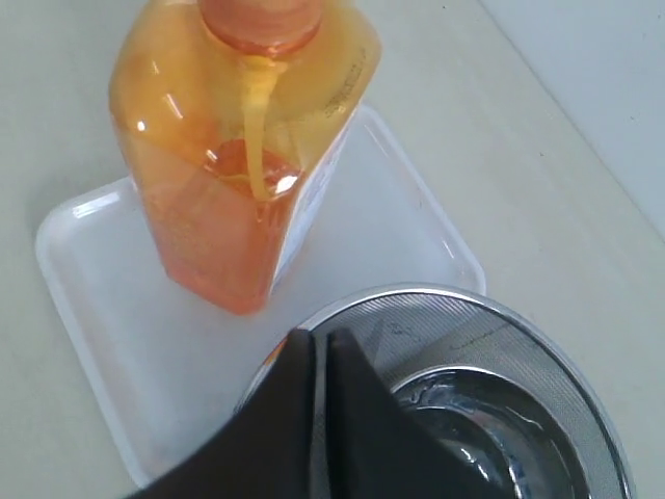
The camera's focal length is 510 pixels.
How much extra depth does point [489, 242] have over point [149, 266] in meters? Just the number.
0.057
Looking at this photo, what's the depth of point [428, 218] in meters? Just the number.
0.386
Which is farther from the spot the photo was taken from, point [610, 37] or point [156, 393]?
point [610, 37]
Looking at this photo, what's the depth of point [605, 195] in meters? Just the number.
0.428
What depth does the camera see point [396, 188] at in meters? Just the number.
0.391
